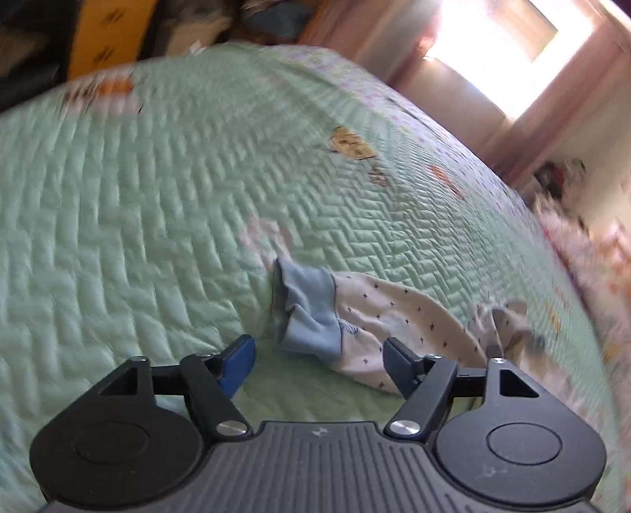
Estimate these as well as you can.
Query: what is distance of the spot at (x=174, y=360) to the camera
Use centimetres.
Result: about 12.9 centimetres
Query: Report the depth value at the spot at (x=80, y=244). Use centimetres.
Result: about 12.8 centimetres
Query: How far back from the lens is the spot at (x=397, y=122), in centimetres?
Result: about 74.6 centimetres
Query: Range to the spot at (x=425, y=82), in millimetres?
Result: about 1832 millimetres
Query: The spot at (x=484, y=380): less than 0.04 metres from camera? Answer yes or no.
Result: no
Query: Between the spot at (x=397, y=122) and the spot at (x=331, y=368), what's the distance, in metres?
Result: about 0.782 metres
